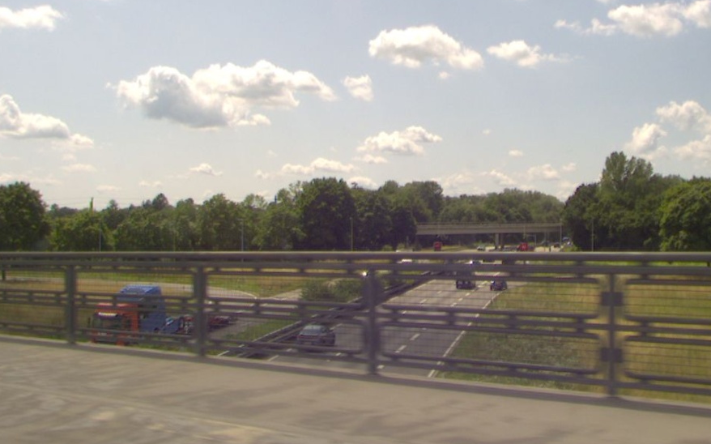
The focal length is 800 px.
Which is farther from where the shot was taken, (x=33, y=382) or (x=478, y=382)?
(x=478, y=382)

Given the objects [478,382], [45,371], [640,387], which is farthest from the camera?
[478,382]

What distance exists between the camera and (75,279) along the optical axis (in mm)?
9642

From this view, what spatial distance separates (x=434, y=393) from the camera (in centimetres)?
3980

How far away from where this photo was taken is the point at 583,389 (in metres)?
39.7

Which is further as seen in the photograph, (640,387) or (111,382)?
(640,387)

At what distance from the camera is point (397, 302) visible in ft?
22.7

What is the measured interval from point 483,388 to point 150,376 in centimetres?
3317

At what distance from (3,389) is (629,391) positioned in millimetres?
35784

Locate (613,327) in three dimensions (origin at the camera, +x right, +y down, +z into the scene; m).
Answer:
(1.91, 0.75, 5.74)

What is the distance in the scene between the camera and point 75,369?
7.65 metres

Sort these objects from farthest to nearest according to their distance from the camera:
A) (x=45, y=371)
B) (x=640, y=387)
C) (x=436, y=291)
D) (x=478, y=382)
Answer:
(x=478, y=382) > (x=640, y=387) > (x=45, y=371) > (x=436, y=291)

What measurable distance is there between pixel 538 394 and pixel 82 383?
32349mm

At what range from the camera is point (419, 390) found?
4142 cm

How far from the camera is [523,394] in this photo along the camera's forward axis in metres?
37.1

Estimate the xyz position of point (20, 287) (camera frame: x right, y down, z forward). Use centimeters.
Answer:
(-415, 78, 1022)

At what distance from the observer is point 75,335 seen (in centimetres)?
968

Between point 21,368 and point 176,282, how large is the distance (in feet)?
5.45

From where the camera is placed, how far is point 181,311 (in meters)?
8.60

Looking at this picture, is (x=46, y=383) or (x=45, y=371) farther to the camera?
(x=45, y=371)

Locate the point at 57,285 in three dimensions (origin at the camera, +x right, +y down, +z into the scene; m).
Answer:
(-3.58, 0.73, 9.86)

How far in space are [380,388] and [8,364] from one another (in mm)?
35005

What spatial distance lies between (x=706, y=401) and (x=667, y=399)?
181cm
